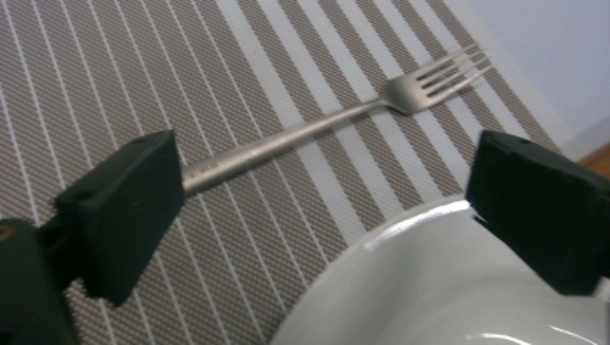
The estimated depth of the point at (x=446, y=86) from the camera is 18.0 cm.
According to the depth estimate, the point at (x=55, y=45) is 15.9 cm from the camera.
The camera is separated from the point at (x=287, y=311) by 13.1 cm.
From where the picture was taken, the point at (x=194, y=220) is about 13.8 cm away.
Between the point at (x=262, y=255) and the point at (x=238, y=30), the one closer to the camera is the point at (x=262, y=255).
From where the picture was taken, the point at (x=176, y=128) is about 15.3 cm away.
